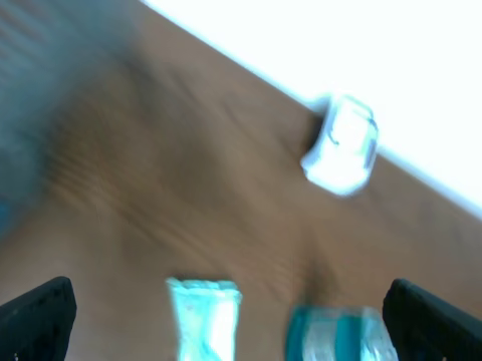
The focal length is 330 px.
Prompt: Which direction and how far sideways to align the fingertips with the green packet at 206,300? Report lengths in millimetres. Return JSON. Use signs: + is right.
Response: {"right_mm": -25}

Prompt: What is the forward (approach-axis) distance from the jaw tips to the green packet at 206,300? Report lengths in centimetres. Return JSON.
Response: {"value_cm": 22.6}

